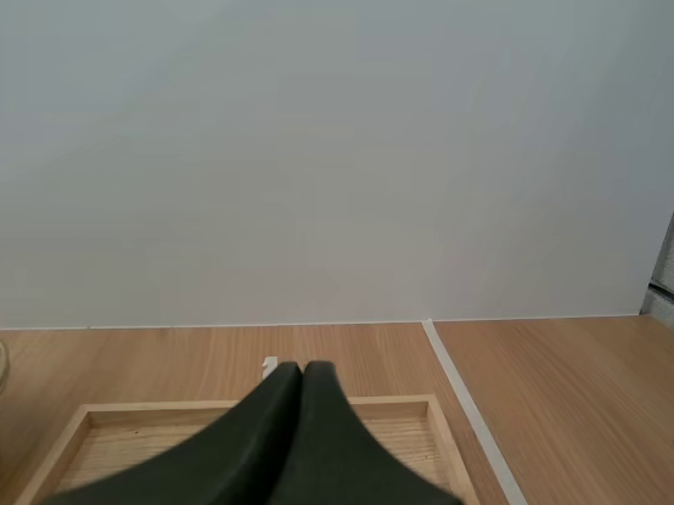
The camera depth at point x=413, y=392 is three hundred ninety-eight millimetres.
The distance between the lens and point x=551, y=380 is four hundred eighteen millimetres.
Point x=12, y=504 and point x=551, y=380 sit about four hundred eleven millimetres from each other.
The range from the camera to point x=349, y=371 is four hundred twenty-one millimetres.
